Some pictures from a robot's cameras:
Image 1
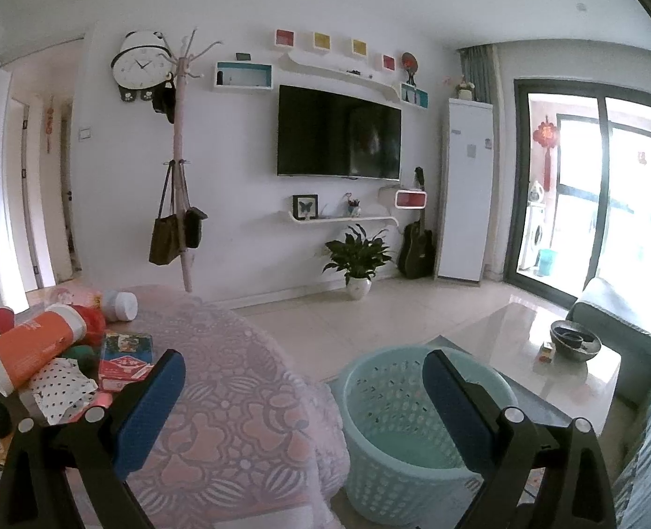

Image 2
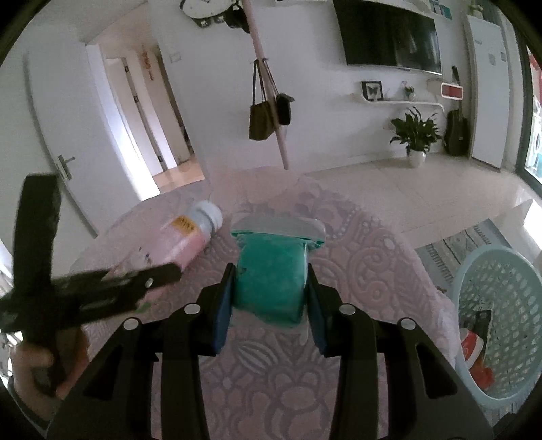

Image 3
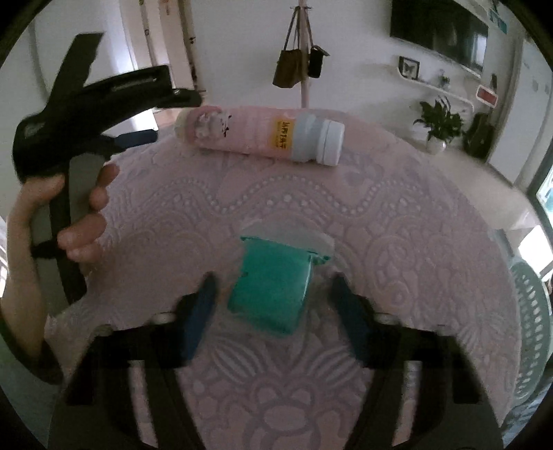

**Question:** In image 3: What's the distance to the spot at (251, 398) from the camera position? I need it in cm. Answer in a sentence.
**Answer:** The depth of the spot at (251, 398) is 8.6 centimetres.

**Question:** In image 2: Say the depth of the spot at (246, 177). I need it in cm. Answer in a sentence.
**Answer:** The camera sees the spot at (246, 177) at a depth of 32.7 centimetres.

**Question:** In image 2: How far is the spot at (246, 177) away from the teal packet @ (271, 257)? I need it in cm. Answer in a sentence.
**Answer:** As the crow flies, the spot at (246, 177) to the teal packet @ (271, 257) is 23.5 centimetres.

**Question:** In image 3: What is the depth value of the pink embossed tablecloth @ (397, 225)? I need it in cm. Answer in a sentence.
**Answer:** Relative to the camera, the pink embossed tablecloth @ (397, 225) sits at a depth of 14.4 centimetres.

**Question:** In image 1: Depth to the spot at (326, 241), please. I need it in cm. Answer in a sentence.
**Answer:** The spot at (326, 241) is at a depth of 215.4 centimetres.

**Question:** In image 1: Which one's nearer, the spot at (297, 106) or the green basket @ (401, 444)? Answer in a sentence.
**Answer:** Of the spot at (297, 106) and the green basket @ (401, 444), nearest the camera position is the green basket @ (401, 444).

